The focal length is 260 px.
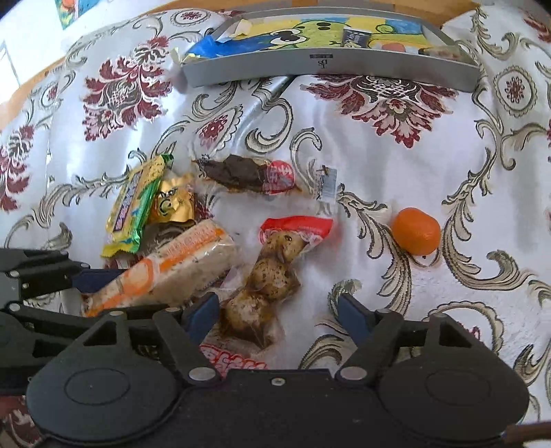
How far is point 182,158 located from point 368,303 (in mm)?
216

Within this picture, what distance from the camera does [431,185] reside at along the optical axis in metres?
0.186

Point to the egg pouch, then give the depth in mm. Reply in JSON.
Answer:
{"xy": [269, 276], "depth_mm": 158}

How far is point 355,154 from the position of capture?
0.666 ft

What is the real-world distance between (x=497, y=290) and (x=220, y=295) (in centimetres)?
18.8

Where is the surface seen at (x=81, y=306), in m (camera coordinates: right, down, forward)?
(-0.148, 0.052, 0.147)

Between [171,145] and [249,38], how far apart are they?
252 millimetres

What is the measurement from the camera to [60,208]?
195mm

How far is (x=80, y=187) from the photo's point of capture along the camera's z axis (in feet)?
0.727

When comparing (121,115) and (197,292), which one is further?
(121,115)

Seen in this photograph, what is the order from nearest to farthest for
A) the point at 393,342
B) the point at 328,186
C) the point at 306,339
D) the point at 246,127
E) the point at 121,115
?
the point at 393,342, the point at 306,339, the point at 328,186, the point at 246,127, the point at 121,115

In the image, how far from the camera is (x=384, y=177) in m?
0.195

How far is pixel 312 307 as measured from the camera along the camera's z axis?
15.8 cm

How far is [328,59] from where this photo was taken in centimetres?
21.7

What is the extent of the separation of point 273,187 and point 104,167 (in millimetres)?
205

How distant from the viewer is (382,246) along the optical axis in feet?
0.582

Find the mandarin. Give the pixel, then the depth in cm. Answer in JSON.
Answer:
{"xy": [416, 231], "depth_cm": 15.6}

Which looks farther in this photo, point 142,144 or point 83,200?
point 142,144

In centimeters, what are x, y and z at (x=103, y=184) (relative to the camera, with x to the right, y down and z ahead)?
(-19.5, -5.9, 23.5)
